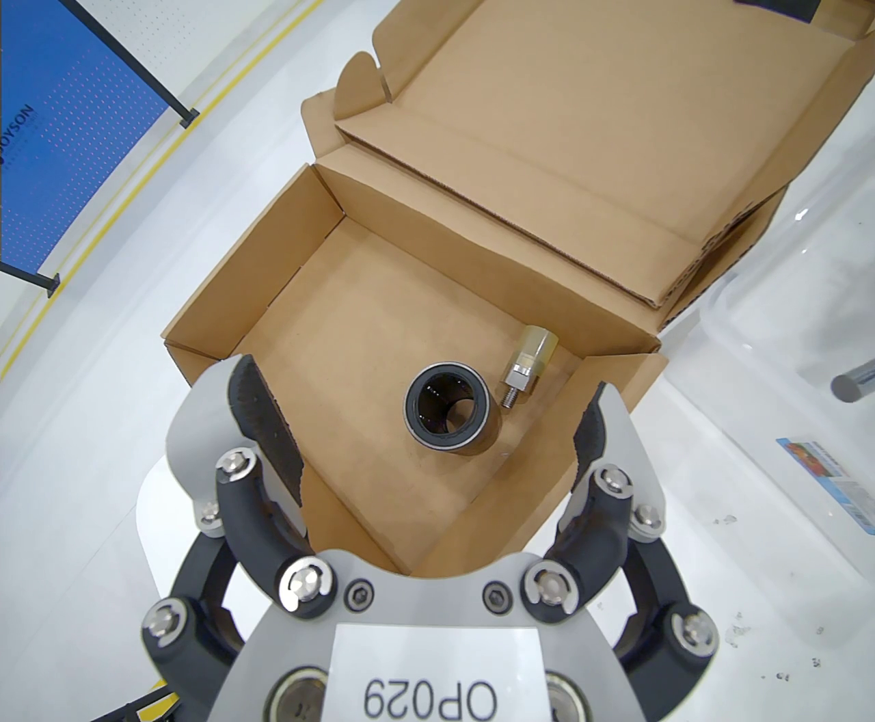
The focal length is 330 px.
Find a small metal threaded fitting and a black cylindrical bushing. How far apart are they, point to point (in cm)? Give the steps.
Small metal threaded fitting: at (526, 366), depth ≈ 22.3 cm
Black cylindrical bushing: at (446, 409), depth ≈ 24.0 cm
Gap in the image plane ≈ 6.2 cm
Depth gap = 24.0 - 22.3 = 1.7 cm
Distance = sqrt(gap in the image plane^2 + depth gap^2) = sqrt(6.2^2 + 1.7^2) = 6.4 cm
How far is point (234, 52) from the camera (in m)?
1.777
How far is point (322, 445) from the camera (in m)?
0.275
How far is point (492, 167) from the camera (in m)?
0.235
